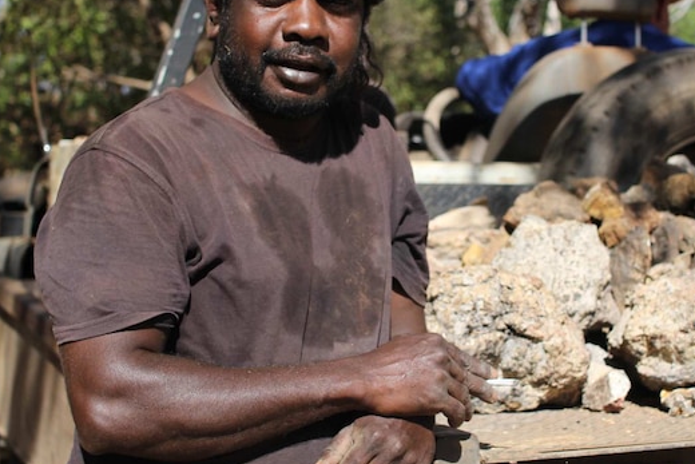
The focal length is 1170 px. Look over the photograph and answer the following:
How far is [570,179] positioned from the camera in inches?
123

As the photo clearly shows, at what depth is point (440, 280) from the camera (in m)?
2.28

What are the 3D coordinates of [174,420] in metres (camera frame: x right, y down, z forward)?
(-0.23, 0.25, 1.56)

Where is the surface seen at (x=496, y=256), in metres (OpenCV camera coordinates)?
(0.32, 0.05, 2.50)

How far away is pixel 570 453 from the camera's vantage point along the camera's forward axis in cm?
183

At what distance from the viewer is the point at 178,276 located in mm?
1629

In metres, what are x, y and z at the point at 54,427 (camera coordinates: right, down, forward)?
(-0.79, 0.53, 3.22)

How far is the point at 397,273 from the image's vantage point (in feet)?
6.52

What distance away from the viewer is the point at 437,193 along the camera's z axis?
2.97 meters

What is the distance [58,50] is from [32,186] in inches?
271

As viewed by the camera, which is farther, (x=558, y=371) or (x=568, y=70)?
(x=568, y=70)

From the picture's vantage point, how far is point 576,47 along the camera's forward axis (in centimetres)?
394

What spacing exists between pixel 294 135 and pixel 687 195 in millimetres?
1261

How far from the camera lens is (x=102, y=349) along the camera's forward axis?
5.12 feet

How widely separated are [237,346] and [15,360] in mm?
2392

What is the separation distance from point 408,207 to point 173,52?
51.6 inches

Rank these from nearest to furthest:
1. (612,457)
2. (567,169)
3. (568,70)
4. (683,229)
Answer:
(612,457), (683,229), (567,169), (568,70)

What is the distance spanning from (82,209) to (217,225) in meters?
0.19

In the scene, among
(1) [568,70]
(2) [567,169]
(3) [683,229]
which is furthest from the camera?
(1) [568,70]

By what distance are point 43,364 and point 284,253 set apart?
1.80 m

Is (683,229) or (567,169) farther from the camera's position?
(567,169)

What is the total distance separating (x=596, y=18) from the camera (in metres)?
4.34

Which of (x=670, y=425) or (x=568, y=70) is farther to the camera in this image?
(x=568, y=70)
